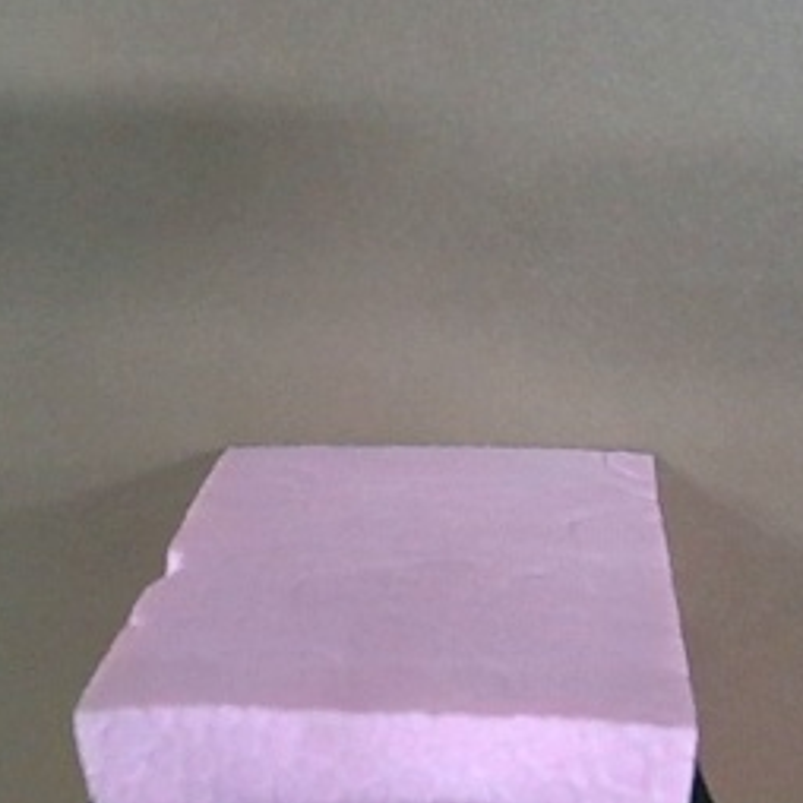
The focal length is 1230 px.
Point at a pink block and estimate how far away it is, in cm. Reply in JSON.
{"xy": [387, 722], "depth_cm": 11.1}
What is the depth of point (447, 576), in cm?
13.6
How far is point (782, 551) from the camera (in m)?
0.175
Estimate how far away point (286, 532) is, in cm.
14.6
